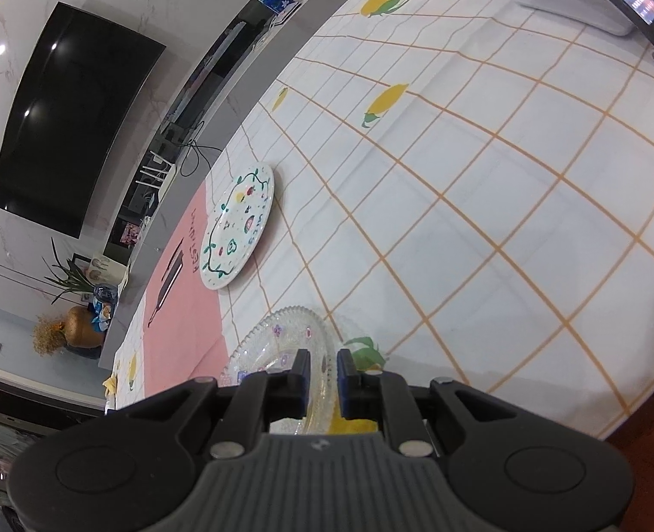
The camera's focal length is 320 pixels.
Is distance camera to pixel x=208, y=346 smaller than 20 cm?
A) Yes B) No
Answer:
B) No
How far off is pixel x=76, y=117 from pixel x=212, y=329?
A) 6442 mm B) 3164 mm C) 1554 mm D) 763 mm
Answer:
C) 1554 mm
